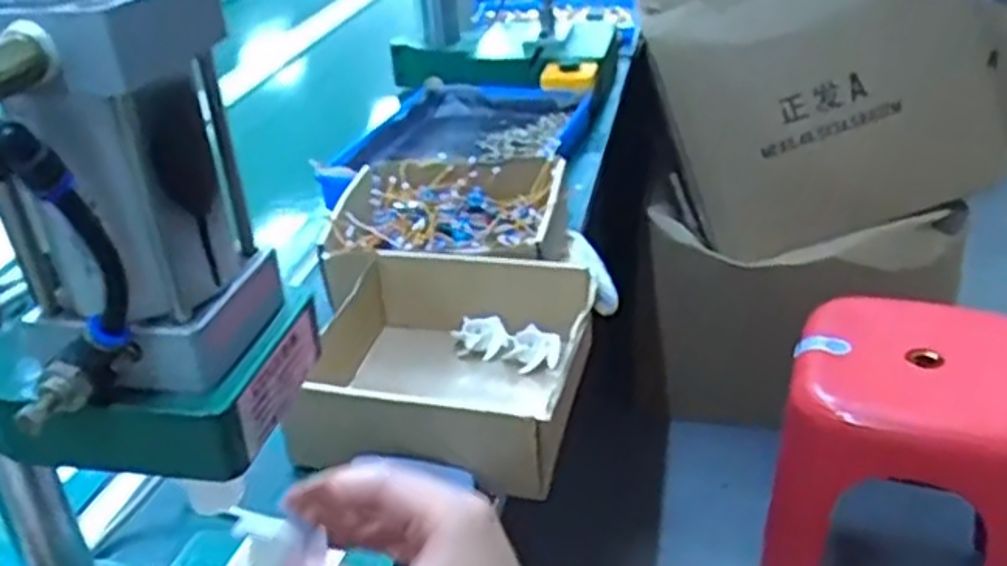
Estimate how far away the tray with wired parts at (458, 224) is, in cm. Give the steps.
Endpoints: (319, 249), (565, 191)
True size ≈ 23.5 cm
Size in the image = sqrt((565 - 319)^2 + (249 - 191)^2) = 253 px
Focal length ≈ 930 px
Distance = focal length * true size / size in the image = 930 * 23.5 / 253 = 86.4 cm
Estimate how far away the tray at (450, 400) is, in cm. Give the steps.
Endpoints: (301, 386), (578, 386)
True size ≈ 20.7 cm
Size in the image = 578 - 301 = 277 px
Distance = focal length * true size / size in the image = 930 * 20.7 / 277 = 69.5 cm
